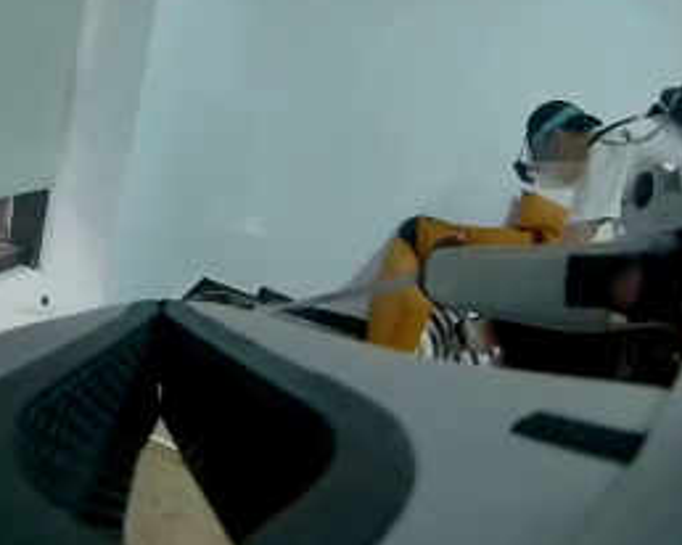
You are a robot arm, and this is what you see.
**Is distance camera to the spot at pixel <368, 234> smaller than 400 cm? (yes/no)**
yes

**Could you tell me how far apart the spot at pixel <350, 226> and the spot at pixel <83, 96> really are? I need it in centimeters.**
I'd say 134.2 cm.

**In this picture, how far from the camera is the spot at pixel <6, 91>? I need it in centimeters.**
About 54.9 cm from the camera.

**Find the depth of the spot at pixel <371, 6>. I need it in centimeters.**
156.3 cm, roughly.

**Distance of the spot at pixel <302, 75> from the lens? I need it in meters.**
I'd estimate 1.653 m.

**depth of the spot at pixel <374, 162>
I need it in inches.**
The depth is 71.6 in.

